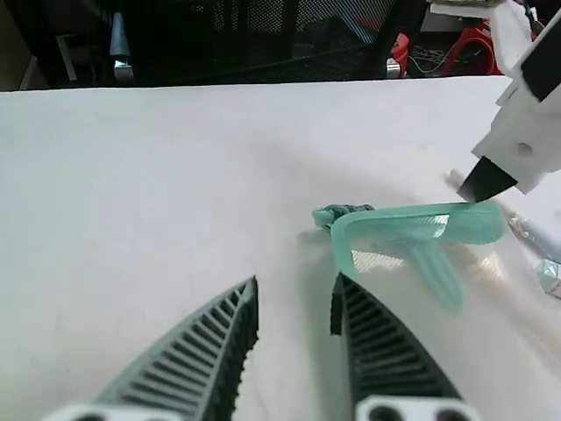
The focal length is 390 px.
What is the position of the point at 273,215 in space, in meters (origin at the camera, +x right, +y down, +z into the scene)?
(-0.007, 0.001, 0.318)

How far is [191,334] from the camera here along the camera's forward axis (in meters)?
0.10

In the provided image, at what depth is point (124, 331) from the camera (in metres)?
0.25

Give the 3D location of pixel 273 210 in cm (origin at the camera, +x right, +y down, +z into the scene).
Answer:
(-0.7, -0.3, 32.1)

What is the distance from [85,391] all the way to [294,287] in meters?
0.14

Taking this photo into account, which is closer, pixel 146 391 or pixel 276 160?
pixel 146 391

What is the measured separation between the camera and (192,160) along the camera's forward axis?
349 millimetres

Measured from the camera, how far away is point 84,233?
29.1 cm

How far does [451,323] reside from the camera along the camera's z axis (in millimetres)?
284

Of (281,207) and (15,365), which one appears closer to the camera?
(15,365)

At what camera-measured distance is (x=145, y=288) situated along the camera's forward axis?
26.7 cm

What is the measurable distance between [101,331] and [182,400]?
0.19 m

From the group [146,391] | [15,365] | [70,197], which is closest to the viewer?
[146,391]

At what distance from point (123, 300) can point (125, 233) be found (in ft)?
0.18

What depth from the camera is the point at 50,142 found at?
1.174ft

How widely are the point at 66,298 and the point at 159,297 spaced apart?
0.06 m

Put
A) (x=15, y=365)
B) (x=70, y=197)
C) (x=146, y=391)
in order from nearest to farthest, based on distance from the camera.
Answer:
(x=146, y=391)
(x=15, y=365)
(x=70, y=197)

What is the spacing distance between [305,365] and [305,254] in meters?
0.08

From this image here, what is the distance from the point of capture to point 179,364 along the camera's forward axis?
9.2cm

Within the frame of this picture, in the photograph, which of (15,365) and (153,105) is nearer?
(15,365)

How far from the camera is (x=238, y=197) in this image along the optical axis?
326 millimetres

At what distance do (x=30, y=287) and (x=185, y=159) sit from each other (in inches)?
6.04

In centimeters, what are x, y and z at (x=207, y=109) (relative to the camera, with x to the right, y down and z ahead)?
(-7.6, -10.6, 40.2)
